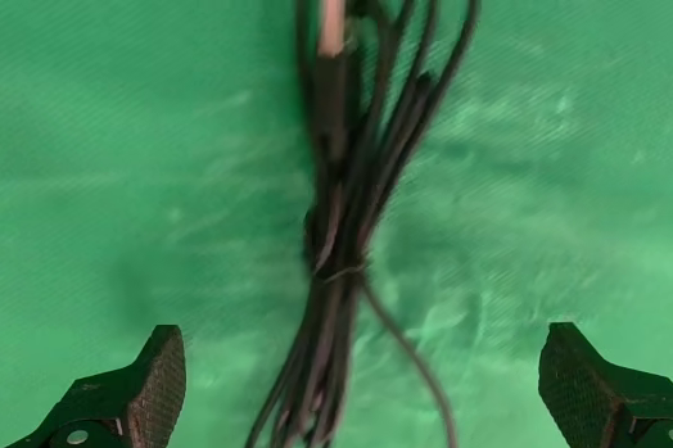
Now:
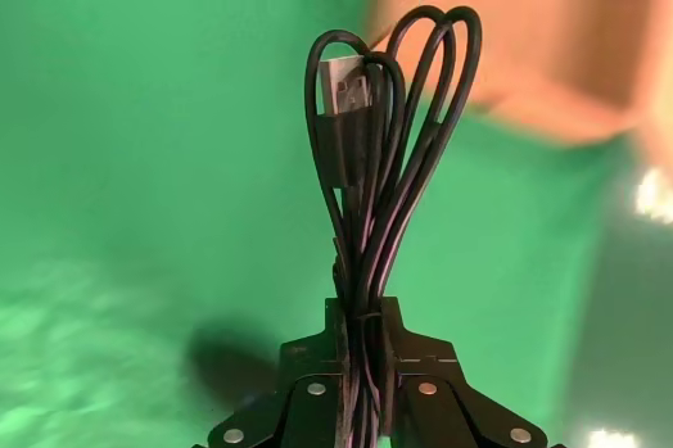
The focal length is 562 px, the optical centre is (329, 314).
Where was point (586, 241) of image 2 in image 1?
out of view
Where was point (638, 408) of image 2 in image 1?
out of view
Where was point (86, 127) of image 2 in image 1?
out of view
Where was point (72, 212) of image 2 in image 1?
out of view
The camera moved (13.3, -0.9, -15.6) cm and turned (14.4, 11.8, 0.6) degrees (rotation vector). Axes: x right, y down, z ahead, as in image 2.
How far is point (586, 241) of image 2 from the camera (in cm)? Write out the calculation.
In image 1: out of view, so can't triangulate
Estimated depth ≈ 42.6 cm
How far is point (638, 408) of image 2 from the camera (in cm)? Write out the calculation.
In image 1: out of view, so can't triangulate
Estimated depth ≈ 46.1 cm
